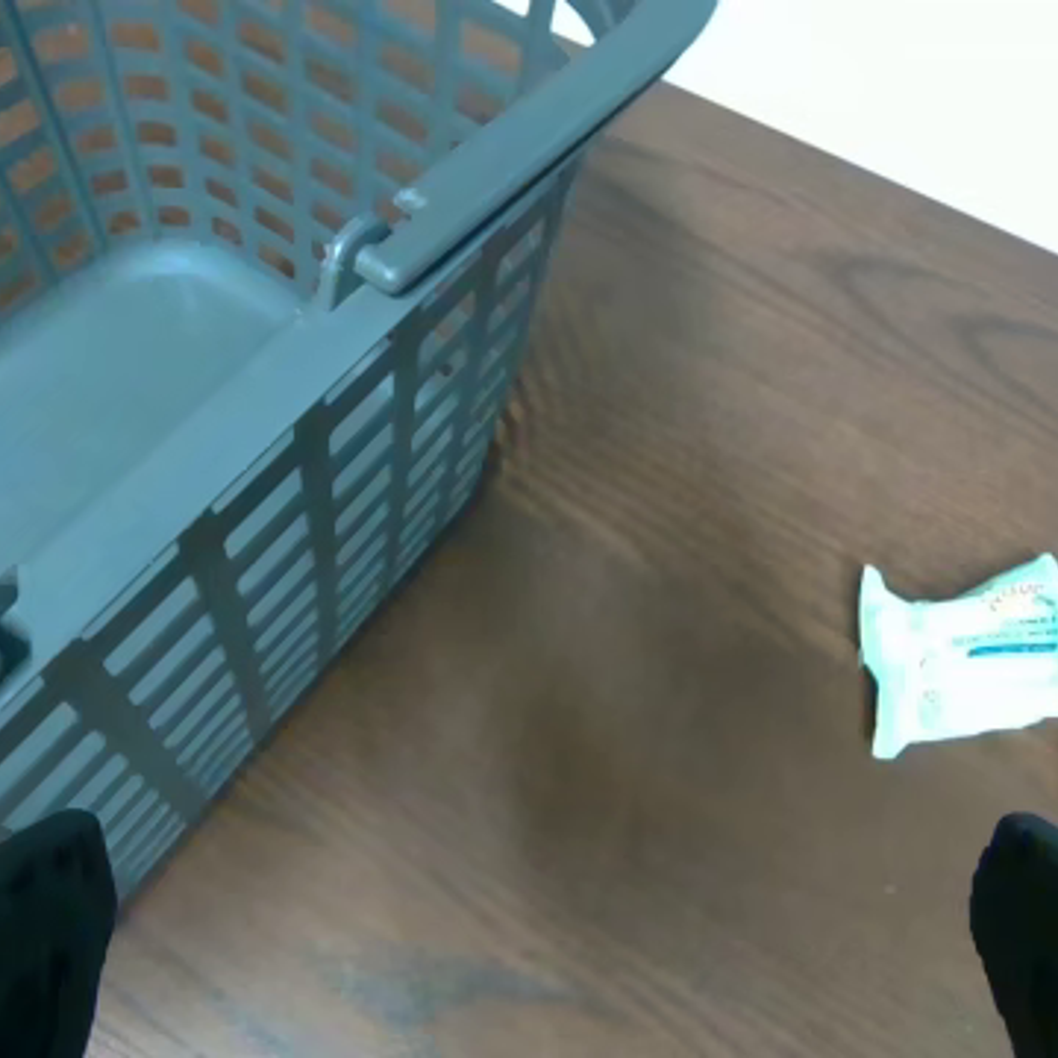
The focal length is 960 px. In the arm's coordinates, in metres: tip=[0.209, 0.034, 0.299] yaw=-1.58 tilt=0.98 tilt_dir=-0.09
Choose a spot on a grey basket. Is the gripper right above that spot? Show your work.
Grey basket: pixel (10, 524)
Going straight down, the gripper lands at: (427, 1015)
Gap right in the picture: about -0.199 m
Gap up in the picture: about 0.191 m
Picture right, in the arm's axes = (cos(yaw), sin(yaw)) = (cos(-1.58), sin(-1.58)) = (-0.009, -1.000)
Picture up, in the arm's axes = (-sin(yaw), cos(yaw)) = (1.000, -0.009)
Move = gap right * picture right + gap up * picture up = -0.199 * (-0.009, -1.000) + 0.191 * (1.000, -0.009) = (0.193, 0.197) m
Goal = tip + move = (0.209, 0.034) + (0.193, 0.197) = (0.402, 0.231) m
Length of the move = sqrt(0.193^2 + 0.197^2) = 0.276 m
Lined up (within 0.02 m)? 0.276 >= 0.02, so no
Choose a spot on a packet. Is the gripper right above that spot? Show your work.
Packet: pixel (983, 662)
Going straight down, the gripper lands at: (427, 1015)
Gap right in the picture: about 0.240 m
Gap up in the picture: about 0.144 m
Picture right, in the arm's axes = (cos(yaw), sin(yaw)) = (cos(-1.58), sin(-1.58)) = (-0.009, -1.000)
Picture up, in the arm's axes = (-sin(yaw), cos(yaw)) = (1.000, -0.009)
Move = gap right * picture right + gap up * picture up = 0.240 * (-0.009, -1.000) + 0.144 * (1.000, -0.009) = (0.142, -0.241) m
Goal = tip + move = (0.209, 0.034) + (0.142, -0.241) = (0.351, -0.207) m
Length of the move = sqrt(0.142^2 + (-0.241)^2) = 0.280 m
Lined up (within 0.02 m)? 0.280 >= 0.02, so no
